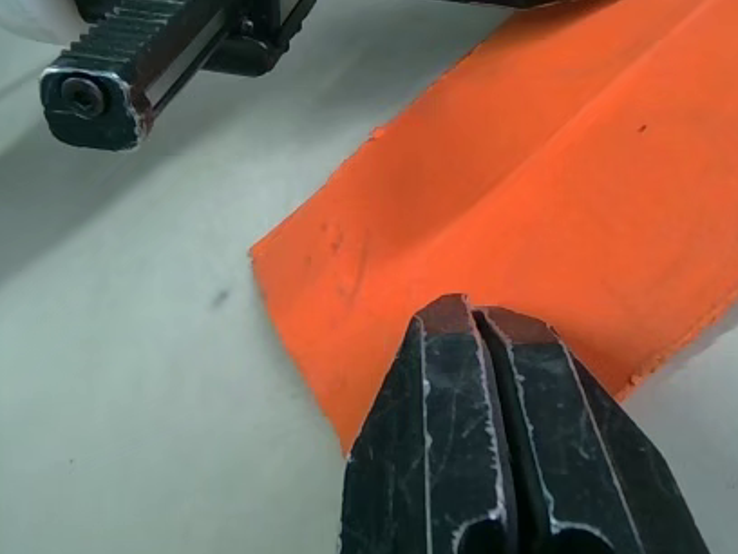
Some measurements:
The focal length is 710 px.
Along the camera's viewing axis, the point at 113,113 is 4 inches out.
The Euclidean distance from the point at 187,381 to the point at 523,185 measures 3 inches.
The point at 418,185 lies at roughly 5 inches from the camera.
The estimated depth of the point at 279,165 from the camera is 6 inches.
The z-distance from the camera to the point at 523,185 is 5 inches.
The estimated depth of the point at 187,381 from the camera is 6 inches.
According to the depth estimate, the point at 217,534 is 5 inches from the camera.
